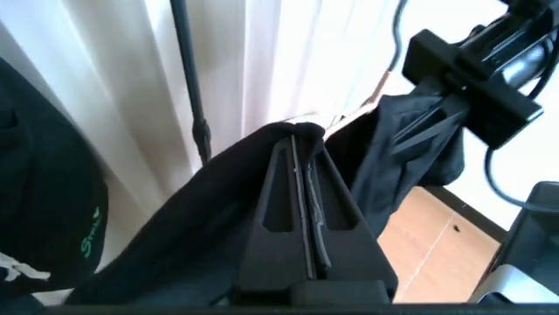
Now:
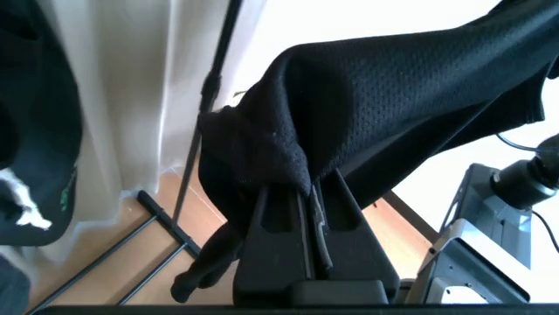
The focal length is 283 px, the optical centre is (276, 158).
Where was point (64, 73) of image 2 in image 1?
[69, 142]
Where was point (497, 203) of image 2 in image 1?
out of view
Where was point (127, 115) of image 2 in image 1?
[159, 161]
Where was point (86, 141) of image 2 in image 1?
[121, 189]
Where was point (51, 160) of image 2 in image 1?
[55, 217]
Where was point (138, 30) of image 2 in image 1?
[140, 91]
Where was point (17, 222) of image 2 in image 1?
[5, 279]
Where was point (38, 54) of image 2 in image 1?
[23, 136]
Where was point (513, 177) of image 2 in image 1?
out of view
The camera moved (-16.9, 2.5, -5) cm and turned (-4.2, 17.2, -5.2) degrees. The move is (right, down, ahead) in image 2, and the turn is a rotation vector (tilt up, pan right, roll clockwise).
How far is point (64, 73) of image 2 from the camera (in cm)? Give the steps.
Same point in image 1: (69, 142)
Lens distortion: small
Without the rotation = (69, 142) rotated by (4.2, -17.2, 5.2) degrees = (-104, 81)
Parallax in x = -104 - 64 = -168 px
Pixels from centre = -104 - 276 = -380 px
Depth = (focal length * move right - pixels from centre * move ahead) / parallax = (283 * (-16.9) - (-380) * (-5)) / (-168) = (-4782.7 - 1900) / (-168) = -6682.7 / (-168) = 39.8 cm
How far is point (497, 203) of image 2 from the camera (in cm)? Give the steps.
Same point in image 1: out of view, so can't triangulate
Estimated depth ≈ 55.9 cm
